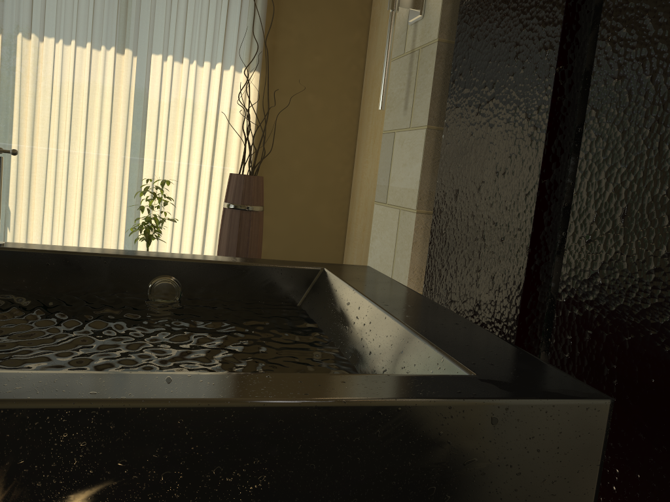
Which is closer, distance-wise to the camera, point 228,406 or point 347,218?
point 228,406

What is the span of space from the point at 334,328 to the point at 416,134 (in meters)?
1.06

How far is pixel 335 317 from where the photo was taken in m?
1.42

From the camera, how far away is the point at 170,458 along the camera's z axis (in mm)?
658

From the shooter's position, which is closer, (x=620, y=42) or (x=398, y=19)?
(x=620, y=42)

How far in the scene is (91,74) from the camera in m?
3.42

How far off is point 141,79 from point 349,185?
1485 millimetres

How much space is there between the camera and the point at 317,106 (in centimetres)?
386

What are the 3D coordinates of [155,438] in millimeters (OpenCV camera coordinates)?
(-201, 220, 650)

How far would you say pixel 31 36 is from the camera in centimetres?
333

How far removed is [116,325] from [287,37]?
289cm

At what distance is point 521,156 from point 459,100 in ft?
1.44

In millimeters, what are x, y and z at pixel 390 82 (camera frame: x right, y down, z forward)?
(241, -690, 2497)

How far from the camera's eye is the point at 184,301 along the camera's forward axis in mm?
1590

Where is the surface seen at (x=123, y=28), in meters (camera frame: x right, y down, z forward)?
(-1.25, -1.27, 3.43)

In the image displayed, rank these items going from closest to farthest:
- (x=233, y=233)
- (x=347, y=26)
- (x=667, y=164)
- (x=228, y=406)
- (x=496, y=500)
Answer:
(x=228, y=406)
(x=496, y=500)
(x=667, y=164)
(x=233, y=233)
(x=347, y=26)

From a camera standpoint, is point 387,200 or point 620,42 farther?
point 387,200

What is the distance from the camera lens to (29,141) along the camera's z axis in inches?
134

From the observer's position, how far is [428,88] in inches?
83.4

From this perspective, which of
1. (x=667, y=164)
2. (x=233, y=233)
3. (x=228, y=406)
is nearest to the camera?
(x=228, y=406)

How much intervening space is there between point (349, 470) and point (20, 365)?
2.09ft

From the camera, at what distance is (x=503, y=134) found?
5.41 feet

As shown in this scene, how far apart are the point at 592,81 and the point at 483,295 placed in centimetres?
66
